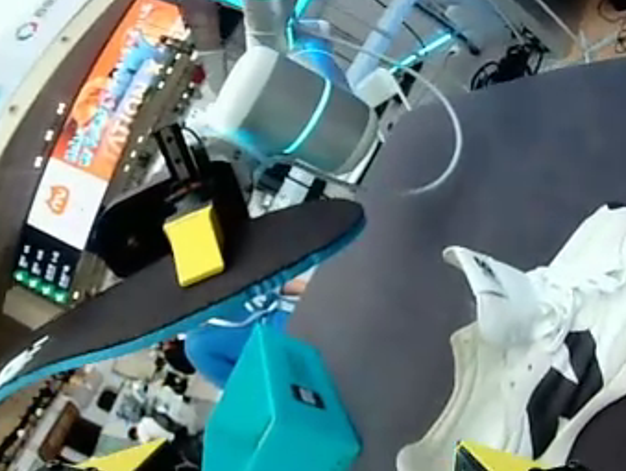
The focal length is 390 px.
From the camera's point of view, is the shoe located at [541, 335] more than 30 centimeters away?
no
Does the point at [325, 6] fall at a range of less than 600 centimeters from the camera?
yes
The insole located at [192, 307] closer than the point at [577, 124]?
yes
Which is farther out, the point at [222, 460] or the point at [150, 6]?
the point at [150, 6]
